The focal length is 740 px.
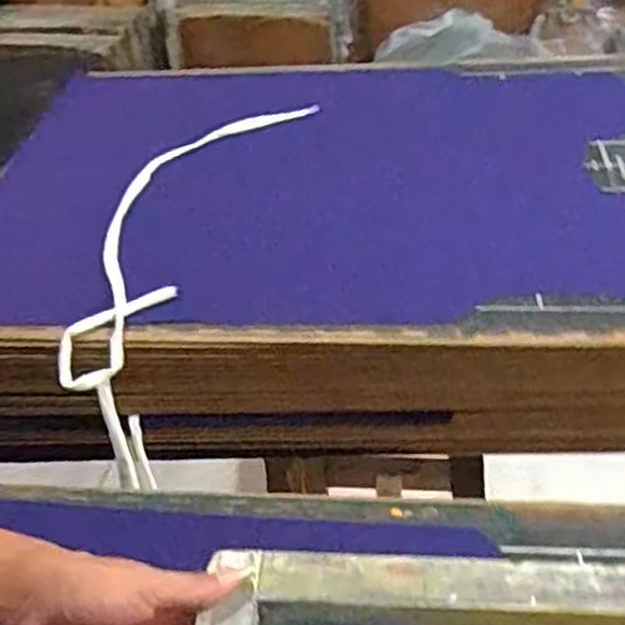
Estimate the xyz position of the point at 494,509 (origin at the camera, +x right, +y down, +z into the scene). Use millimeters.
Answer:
(152, 164, 591)

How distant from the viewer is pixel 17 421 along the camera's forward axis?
2.395ft

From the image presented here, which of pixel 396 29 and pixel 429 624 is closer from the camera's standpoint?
pixel 429 624

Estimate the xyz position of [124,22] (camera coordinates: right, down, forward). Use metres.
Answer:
(-0.548, -0.848, 2.441)

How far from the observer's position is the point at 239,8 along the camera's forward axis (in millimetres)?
2409

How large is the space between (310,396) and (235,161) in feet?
1.323

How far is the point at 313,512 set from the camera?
0.610m

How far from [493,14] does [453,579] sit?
225.8 centimetres

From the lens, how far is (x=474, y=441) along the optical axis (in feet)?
2.284

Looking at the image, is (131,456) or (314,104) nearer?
(131,456)

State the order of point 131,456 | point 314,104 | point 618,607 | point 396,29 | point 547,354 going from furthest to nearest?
point 396,29 > point 314,104 > point 131,456 > point 547,354 > point 618,607

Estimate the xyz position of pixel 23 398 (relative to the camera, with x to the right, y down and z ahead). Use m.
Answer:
(-0.265, 0.083, 0.712)

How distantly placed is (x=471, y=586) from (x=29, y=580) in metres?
0.281

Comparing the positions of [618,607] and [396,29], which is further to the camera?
[396,29]

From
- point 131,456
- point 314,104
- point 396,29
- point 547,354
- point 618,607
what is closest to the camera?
point 618,607

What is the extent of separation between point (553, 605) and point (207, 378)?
0.359 m

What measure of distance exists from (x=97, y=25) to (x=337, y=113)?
1.569 m

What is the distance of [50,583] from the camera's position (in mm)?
443

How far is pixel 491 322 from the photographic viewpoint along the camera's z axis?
2.126ft

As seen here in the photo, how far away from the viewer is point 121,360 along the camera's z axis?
26.38 inches

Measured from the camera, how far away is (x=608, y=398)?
0.656 m

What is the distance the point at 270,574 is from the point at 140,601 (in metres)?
0.088

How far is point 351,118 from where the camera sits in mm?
1015
